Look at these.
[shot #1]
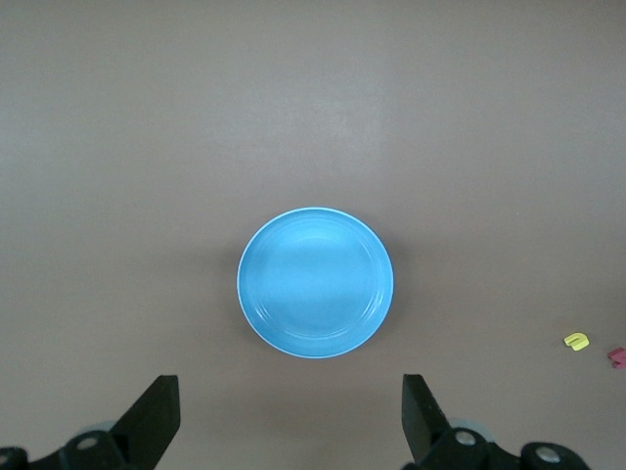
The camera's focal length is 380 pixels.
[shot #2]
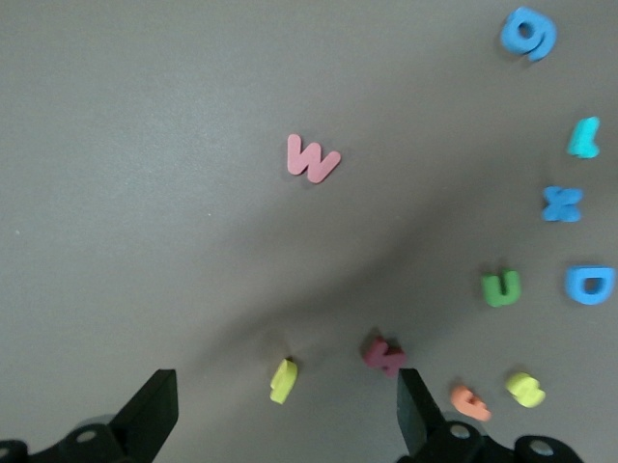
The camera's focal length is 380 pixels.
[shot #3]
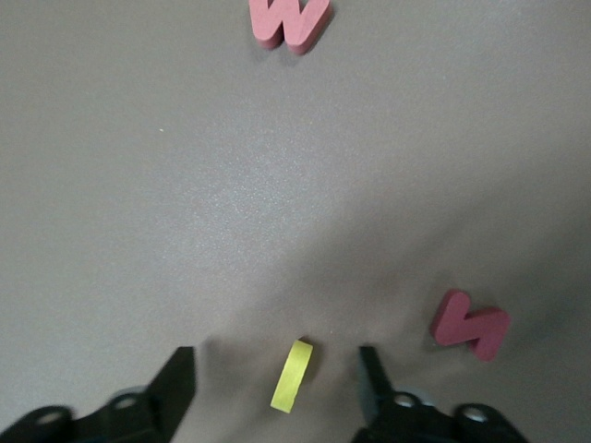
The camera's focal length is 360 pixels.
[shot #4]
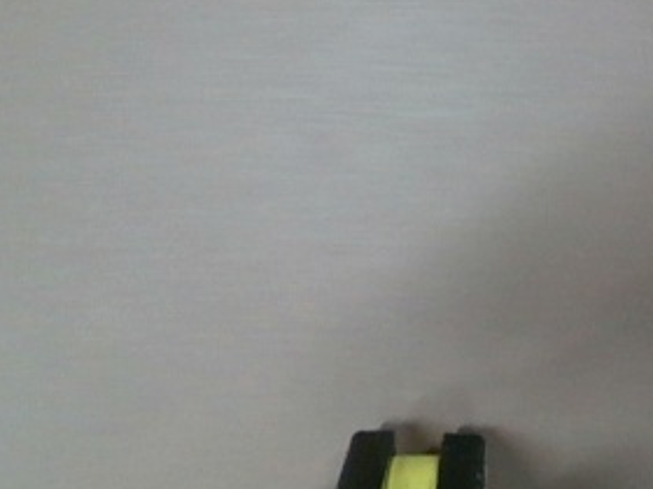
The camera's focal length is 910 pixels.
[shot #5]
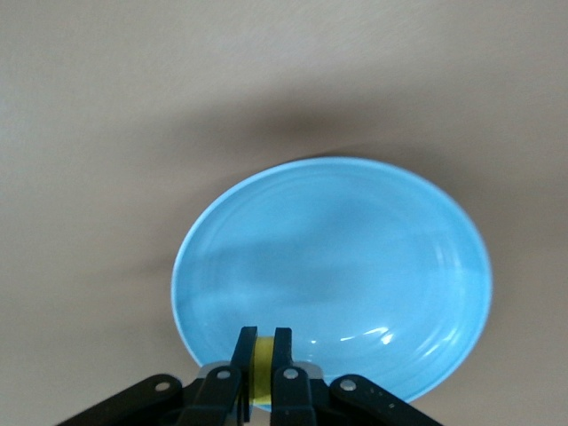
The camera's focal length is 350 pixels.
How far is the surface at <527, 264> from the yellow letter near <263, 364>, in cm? approximately 19.5cm
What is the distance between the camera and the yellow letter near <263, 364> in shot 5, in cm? approximately 13.9cm
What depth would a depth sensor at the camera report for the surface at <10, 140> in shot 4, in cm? approximately 18.5cm
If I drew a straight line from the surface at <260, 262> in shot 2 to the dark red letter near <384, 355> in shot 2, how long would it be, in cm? approximately 11.0cm
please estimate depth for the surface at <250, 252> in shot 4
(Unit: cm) approximately 17.2cm
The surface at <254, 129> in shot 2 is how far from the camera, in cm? approximately 24.1cm
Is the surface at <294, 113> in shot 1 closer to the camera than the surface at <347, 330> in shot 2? no
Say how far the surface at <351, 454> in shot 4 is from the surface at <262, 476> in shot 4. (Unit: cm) approximately 2.5cm
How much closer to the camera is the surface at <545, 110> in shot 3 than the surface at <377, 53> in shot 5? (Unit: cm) 3.8cm
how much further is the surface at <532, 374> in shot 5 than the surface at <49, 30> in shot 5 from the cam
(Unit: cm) approximately 8.5cm
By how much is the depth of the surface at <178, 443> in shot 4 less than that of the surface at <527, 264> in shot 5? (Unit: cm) 4.8cm
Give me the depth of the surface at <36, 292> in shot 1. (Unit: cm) approximately 50.9cm
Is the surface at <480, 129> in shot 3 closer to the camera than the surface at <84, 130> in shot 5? yes
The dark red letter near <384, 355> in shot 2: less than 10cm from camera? no
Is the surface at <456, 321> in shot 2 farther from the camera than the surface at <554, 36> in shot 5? yes
